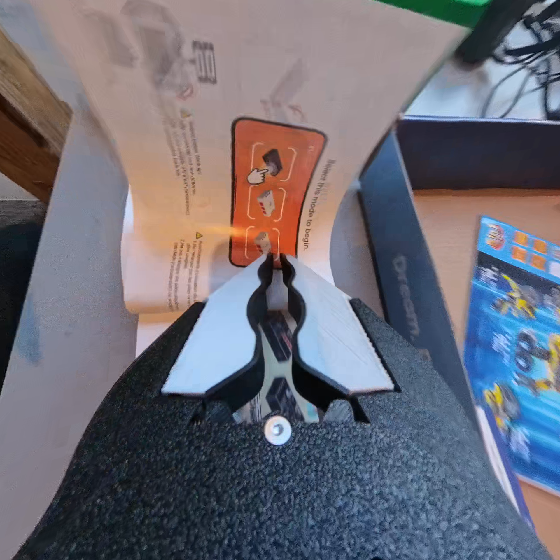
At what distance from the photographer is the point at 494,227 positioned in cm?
20.2

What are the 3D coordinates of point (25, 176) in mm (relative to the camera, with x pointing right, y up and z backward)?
(-714, 292, -660)

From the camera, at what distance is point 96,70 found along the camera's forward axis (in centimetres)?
7.6

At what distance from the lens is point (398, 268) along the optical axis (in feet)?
0.51

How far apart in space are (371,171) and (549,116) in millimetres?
247

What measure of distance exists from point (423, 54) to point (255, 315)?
10.2 centimetres

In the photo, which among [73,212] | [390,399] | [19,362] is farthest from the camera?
[73,212]

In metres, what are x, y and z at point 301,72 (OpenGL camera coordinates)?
(0.007, 0.069, -0.078)

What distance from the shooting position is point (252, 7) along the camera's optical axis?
0.212 feet

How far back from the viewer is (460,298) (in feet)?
0.60

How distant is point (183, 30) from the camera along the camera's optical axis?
6.9 centimetres

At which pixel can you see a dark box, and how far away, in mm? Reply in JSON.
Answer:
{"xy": [394, 242], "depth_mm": 157}

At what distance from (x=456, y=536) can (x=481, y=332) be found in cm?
18.2

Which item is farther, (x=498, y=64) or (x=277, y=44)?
(x=498, y=64)

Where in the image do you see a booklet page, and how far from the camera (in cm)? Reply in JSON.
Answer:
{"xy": [272, 91], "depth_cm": 8.3}

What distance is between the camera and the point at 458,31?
6.8 cm

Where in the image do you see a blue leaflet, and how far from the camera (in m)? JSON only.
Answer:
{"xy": [515, 333], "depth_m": 0.176}

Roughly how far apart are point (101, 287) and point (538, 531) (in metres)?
0.32

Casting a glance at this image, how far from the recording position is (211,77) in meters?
0.08

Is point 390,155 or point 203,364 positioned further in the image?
point 390,155
